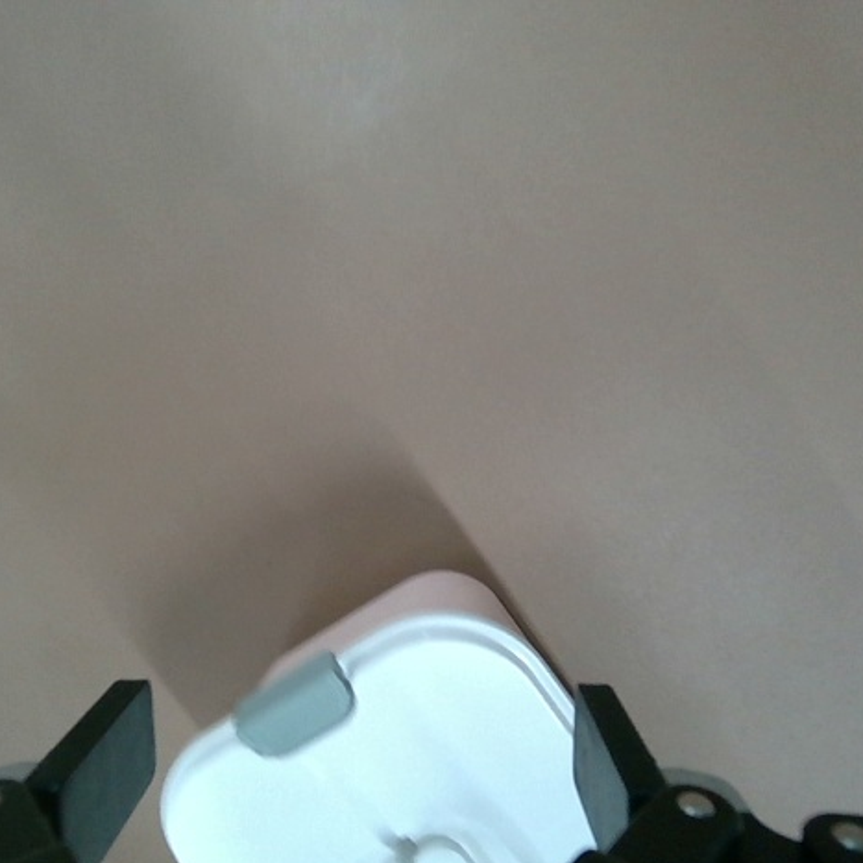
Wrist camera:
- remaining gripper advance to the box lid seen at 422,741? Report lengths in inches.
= 7.9
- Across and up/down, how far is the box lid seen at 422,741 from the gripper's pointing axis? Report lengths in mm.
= right by 17, down by 107
